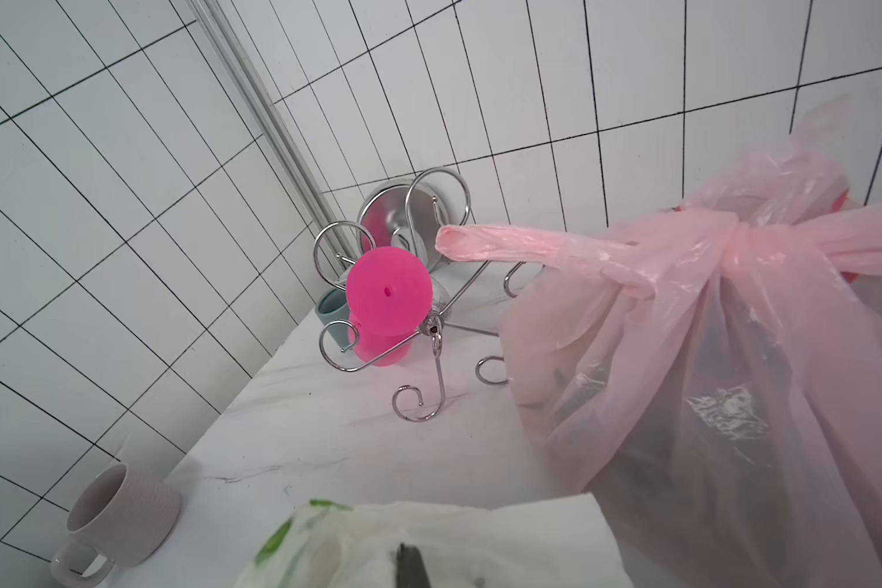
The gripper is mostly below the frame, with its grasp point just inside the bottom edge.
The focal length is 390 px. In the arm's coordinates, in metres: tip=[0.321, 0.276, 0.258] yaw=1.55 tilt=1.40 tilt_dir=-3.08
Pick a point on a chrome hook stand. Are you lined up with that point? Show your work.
Chrome hook stand: pixel (429, 323)
Spot straight below the gripper: (399, 571)
Error right in the picture ≈ -0.020 m, ignoring height (the point only appears right of the landing spot because of the viewpoint)
Error up in the picture ≈ 0.255 m
Picture right, in the arm's axes = (cos(yaw), sin(yaw)) = (cos(1.55), sin(1.55)) = (0.021, 1.000)
Picture up, in the arm's axes = (-sin(yaw), cos(yaw)) = (-1.000, 0.021)
Move = error right · picture right + error up · picture up = -0.020 · (0.021, 1.000) + 0.255 · (-1.000, 0.021) = (-0.255, -0.015) m
Target = tip + move = (0.321, 0.276) + (-0.255, -0.015) = (0.066, 0.261) m
Distance to move = √((-0.255)² + (-0.015)²) = 0.255 m
Lined up (within 0.02 m)? 0.255 ≥ 0.02, so no
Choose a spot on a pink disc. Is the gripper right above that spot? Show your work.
Pink disc: pixel (386, 280)
Spot straight below the gripper: (399, 571)
Error right in the picture ≈ -0.042 m
Error up in the picture ≈ 0.267 m
Picture right, in the arm's axes = (cos(yaw), sin(yaw)) = (cos(1.55), sin(1.55)) = (0.021, 1.000)
Picture up, in the arm's axes = (-sin(yaw), cos(yaw)) = (-1.000, 0.021)
Move = error right · picture right + error up · picture up = -0.042 · (0.021, 1.000) + 0.267 · (-1.000, 0.021) = (-0.268, -0.036) m
Target = tip + move = (0.321, 0.276) + (-0.268, -0.036) = (0.053, 0.240) m
Distance to move = √((-0.268)² + (-0.036)²) = 0.270 m
Lined up (within 0.02 m)? 0.270 ≥ 0.02, so no
